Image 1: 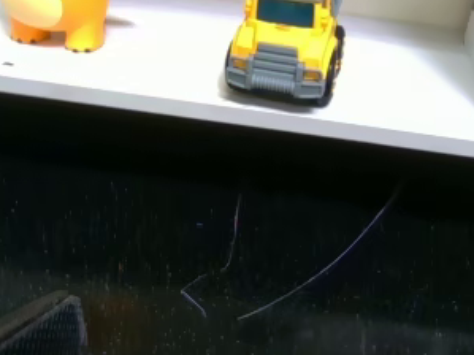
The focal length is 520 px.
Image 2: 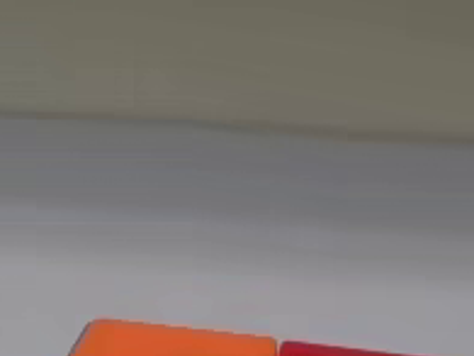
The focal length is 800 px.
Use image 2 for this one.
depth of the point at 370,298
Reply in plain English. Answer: Roughly 7.3in.
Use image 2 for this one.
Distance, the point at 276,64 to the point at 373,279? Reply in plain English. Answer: I get 2.8in.
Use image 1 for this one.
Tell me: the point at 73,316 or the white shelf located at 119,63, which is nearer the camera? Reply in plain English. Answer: The point at 73,316 is closer to the camera.
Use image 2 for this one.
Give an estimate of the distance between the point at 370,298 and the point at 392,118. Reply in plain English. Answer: My estimate is 2.9in.
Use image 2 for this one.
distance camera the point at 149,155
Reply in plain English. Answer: Looks like 8.9in.
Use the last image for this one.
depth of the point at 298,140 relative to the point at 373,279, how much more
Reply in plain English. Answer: The gap is 1.9in.
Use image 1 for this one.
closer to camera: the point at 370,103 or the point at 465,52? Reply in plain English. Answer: I'd say the point at 370,103.
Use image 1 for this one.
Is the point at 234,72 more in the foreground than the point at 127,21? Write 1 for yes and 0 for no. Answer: 1
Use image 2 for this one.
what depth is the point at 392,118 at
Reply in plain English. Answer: Roughly 9.5in from the viewpoint.
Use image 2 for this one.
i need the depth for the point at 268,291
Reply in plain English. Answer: Its depth is about 7.2in.
